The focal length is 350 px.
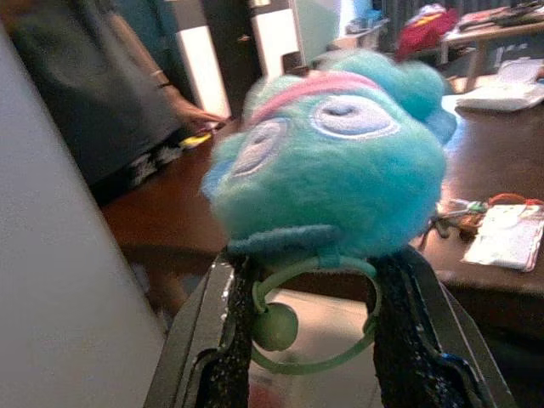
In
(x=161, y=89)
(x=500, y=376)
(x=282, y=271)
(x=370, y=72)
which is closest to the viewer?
(x=500, y=376)

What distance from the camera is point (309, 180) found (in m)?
0.078

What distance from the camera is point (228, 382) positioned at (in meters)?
0.065

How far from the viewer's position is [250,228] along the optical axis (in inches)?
3.34

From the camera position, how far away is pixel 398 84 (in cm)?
11.8

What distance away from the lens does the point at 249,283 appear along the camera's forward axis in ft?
0.273

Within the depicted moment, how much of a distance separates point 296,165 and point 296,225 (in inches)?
0.55

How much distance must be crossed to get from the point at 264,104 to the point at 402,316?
76 mm

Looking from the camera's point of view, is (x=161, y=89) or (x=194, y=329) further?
(x=161, y=89)

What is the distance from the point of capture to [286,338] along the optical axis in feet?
0.316

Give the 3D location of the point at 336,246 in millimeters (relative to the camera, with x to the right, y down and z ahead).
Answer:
(14, 10, 80)

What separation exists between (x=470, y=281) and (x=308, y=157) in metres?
0.282

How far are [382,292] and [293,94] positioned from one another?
0.211ft

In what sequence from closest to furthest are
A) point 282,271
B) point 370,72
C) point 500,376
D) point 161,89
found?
point 500,376
point 282,271
point 370,72
point 161,89

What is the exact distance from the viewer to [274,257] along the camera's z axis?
0.085 meters

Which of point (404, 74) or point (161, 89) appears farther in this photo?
point (161, 89)

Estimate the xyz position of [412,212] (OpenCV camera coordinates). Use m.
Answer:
(0.032, 0.002, 0.081)

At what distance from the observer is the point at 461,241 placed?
1.142 ft

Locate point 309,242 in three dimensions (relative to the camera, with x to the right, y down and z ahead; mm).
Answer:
(8, 9, 79)

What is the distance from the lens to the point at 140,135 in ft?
2.706

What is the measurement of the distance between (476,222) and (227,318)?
37.4cm

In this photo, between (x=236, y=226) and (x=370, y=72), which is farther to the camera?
(x=370, y=72)
